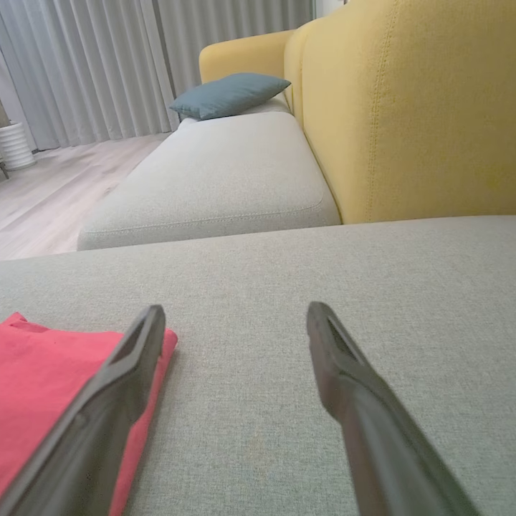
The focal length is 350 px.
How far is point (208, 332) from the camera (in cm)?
33.1
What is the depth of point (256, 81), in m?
1.69
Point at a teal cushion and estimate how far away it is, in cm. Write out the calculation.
Location: (234, 94)
Endpoints: (178, 112), (280, 78)
Apparent span = sqrt((280 - 178)**2 + (112 - 78)**2) = 108 px
True span ~ 52.4 cm
Depth = focal length * true span / apparent span = 350 * 52.4 / 108 = 169.8 cm
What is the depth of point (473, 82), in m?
0.47
